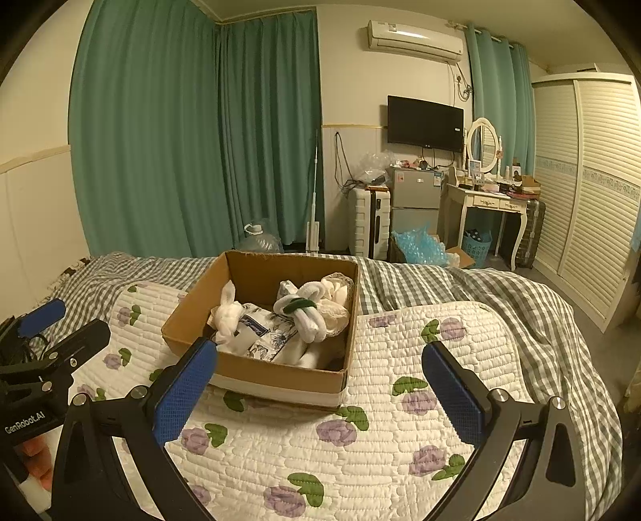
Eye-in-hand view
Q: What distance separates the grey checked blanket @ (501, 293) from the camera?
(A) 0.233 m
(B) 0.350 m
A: (B)
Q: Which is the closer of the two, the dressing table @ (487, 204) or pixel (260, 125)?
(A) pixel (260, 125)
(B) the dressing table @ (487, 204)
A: (B)
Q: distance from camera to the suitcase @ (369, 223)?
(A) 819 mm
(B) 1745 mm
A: (B)
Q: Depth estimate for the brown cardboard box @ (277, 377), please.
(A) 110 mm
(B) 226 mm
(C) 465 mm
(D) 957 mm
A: (B)
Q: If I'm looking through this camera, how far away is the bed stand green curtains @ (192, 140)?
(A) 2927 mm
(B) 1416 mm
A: (B)
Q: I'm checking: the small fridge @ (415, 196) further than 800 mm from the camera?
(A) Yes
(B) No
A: (A)
